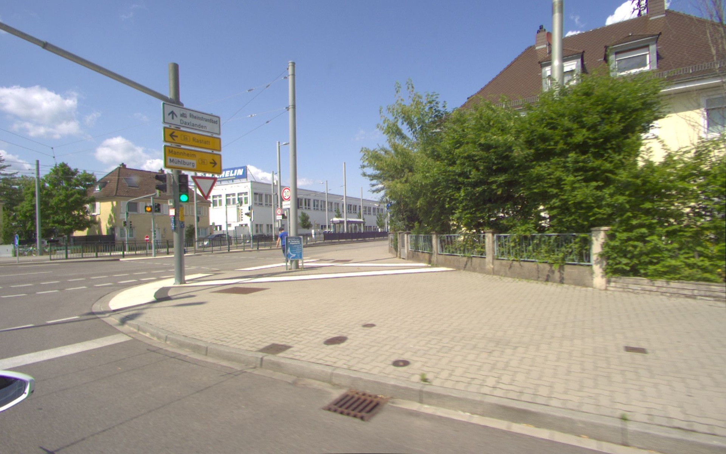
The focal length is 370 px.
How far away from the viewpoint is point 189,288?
1017 cm

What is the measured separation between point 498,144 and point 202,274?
10774 mm

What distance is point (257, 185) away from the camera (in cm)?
6390

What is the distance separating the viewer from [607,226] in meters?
8.81

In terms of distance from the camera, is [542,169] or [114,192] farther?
[114,192]

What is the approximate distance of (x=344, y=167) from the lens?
4204cm

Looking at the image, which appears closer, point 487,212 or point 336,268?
point 487,212

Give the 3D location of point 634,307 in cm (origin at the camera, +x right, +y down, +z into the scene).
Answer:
(450, 117, 616)

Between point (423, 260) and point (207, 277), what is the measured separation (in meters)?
7.98

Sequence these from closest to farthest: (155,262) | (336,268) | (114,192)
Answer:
(336,268)
(155,262)
(114,192)

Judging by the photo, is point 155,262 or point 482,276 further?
point 155,262

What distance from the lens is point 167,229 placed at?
157 ft

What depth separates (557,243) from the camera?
8774 mm

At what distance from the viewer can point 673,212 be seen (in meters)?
6.66

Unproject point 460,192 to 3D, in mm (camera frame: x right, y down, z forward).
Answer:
(2904, -1196, 11130)

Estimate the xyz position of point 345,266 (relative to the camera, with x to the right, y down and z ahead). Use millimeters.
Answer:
(-719, 1274, 14960)

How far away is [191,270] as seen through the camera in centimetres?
1515

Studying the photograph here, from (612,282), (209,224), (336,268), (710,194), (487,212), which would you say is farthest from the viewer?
(209,224)

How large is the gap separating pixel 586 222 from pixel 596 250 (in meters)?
0.59

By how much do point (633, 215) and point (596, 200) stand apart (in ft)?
2.25

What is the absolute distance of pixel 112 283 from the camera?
11.5 m

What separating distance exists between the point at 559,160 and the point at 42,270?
708 inches

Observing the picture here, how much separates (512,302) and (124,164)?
5363 cm
